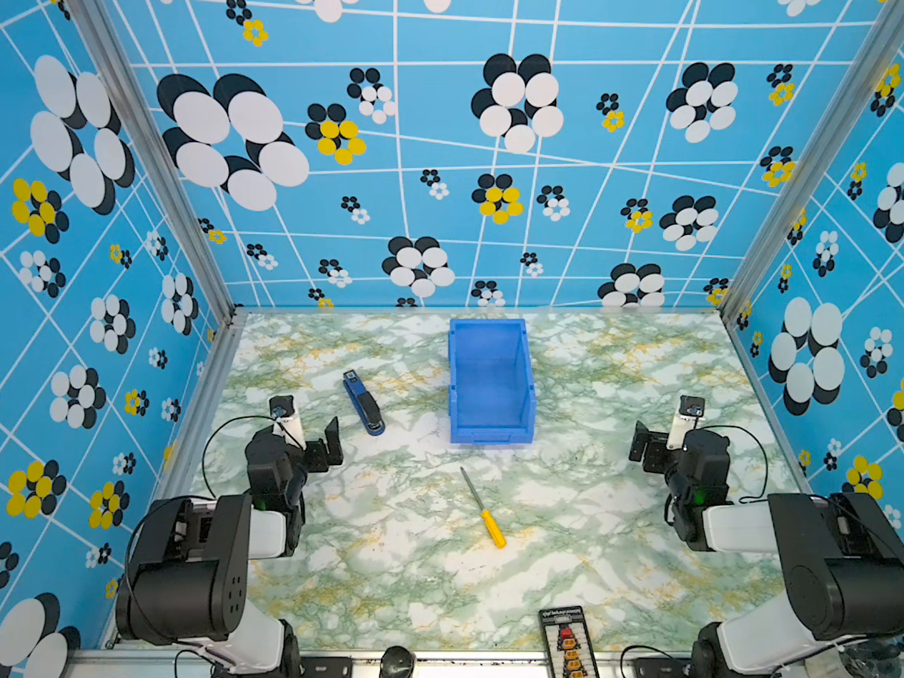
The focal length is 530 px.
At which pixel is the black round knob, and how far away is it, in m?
(397, 664), 0.681 m
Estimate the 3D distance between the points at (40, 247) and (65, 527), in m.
0.40
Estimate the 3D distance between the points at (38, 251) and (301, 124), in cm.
45.8
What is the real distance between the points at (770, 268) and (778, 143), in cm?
27.1
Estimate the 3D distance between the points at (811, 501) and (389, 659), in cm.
52.6
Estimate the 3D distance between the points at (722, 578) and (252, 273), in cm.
109.3
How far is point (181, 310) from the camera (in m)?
1.08
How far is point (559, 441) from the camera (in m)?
1.01
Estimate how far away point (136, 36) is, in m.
0.82
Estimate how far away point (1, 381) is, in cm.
65.3
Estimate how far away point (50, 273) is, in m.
0.73
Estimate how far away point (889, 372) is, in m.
0.83
